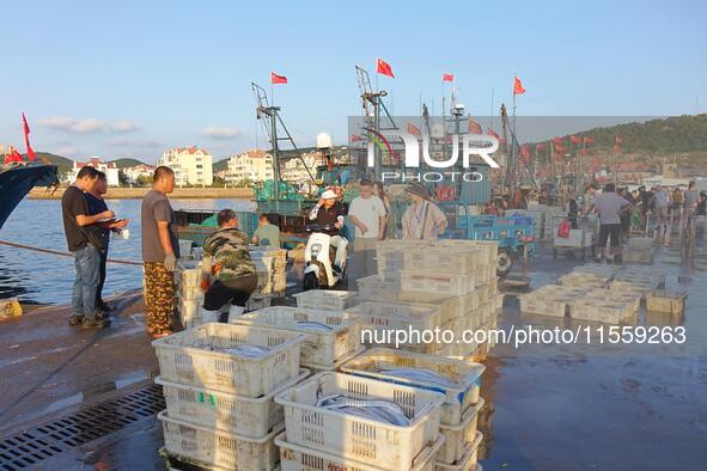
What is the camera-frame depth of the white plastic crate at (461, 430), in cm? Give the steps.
Edge pixels: (481, 398), (438, 461)
Physical size across the view ~ 45.0 cm
Size in pixels = sqrt((481 - 438)**2 + (461 - 398)**2) = 76 px
Focal length ~ 540 px
Depth = focal length * physical size / size in pixels = 540 * 45.0 / 76 = 319.7 cm
